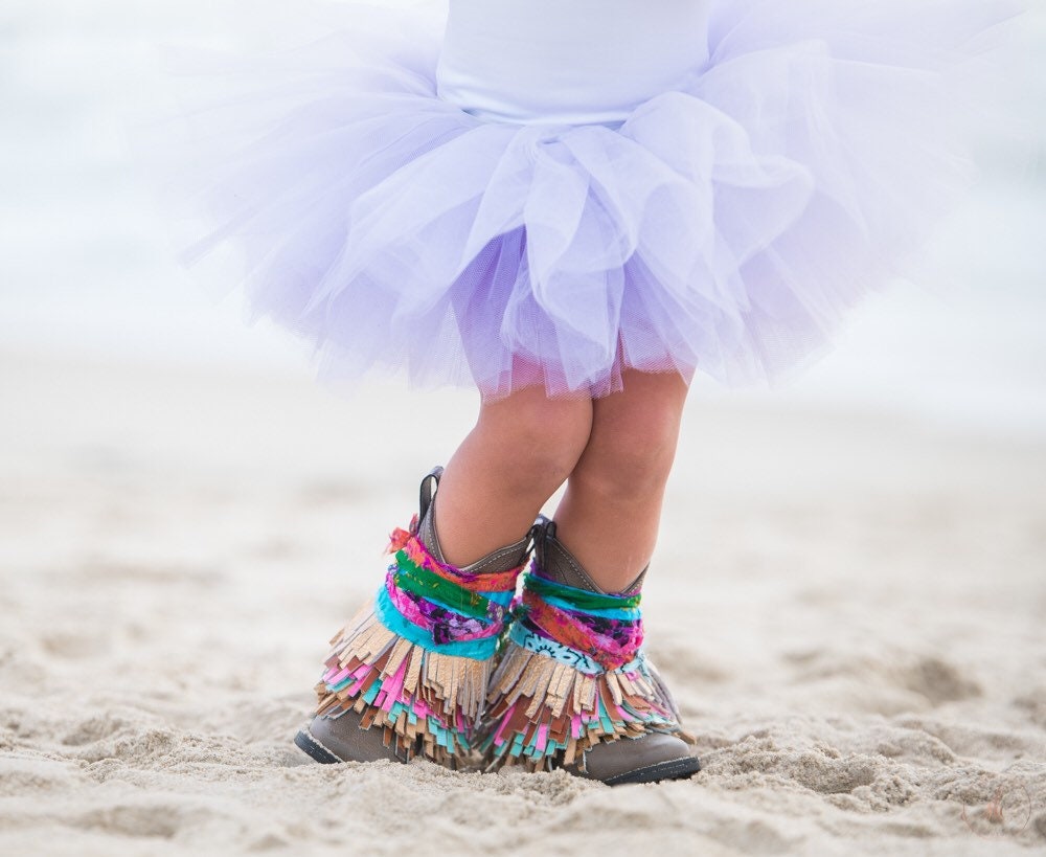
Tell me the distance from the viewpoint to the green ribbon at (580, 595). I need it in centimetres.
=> ~112.6 centimetres
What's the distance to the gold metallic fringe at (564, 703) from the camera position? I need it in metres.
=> ~1.117 metres
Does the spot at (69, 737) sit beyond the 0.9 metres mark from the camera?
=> yes
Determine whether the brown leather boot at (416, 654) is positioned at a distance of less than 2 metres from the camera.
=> yes
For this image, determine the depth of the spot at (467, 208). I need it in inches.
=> ~41.3 inches
